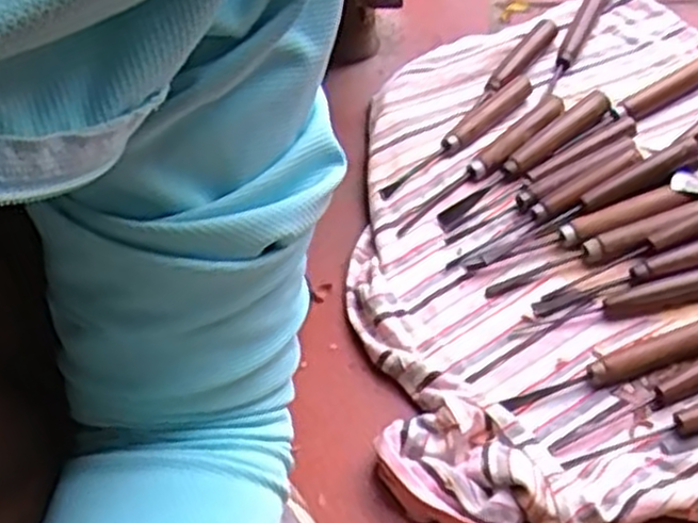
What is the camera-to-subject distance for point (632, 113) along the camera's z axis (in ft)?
2.427

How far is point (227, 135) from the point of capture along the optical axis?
0.216m

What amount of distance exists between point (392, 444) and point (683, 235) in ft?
0.975

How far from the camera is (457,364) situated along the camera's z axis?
592 mm

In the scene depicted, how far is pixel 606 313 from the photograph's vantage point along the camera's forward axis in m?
0.613

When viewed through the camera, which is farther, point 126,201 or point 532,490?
point 532,490

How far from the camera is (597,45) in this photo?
2.796 feet

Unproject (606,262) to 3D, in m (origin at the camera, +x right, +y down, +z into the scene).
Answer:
(0.196, 0.001, 0.639)

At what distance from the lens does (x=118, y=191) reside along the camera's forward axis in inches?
8.43

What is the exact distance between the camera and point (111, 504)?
0.796ft

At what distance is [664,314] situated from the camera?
60.7 centimetres

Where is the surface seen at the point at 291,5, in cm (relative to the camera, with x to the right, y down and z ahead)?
(-1.3, -6.0, 19.8)

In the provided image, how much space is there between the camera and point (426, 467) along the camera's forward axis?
520mm

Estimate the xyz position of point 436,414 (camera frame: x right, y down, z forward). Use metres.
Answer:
(0.056, 0.098, 0.548)

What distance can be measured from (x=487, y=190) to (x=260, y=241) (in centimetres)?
50.3

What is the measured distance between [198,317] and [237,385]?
0.033 m

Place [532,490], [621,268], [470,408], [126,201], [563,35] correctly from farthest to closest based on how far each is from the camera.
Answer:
[563,35] → [621,268] → [470,408] → [532,490] → [126,201]

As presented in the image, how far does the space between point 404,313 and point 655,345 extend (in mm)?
178

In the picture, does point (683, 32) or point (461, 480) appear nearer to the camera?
point (461, 480)

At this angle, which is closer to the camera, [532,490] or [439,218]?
[532,490]

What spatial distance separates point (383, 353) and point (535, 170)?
221 millimetres

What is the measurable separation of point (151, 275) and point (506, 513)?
0.340 meters

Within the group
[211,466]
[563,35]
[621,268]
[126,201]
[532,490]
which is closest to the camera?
[126,201]
